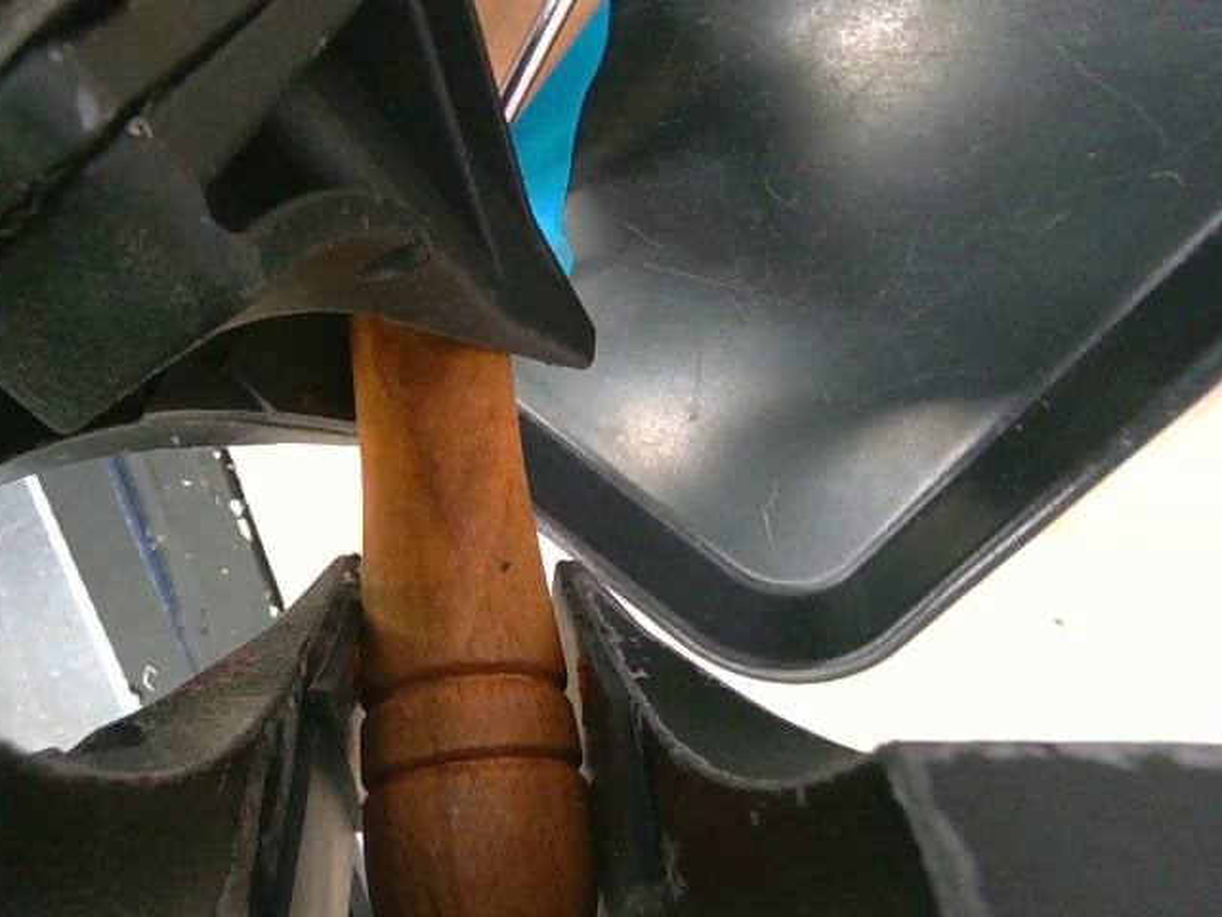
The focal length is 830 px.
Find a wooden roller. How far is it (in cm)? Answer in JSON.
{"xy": [470, 746], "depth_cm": 9.8}
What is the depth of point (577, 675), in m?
0.116
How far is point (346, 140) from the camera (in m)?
0.093
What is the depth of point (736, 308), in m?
0.212
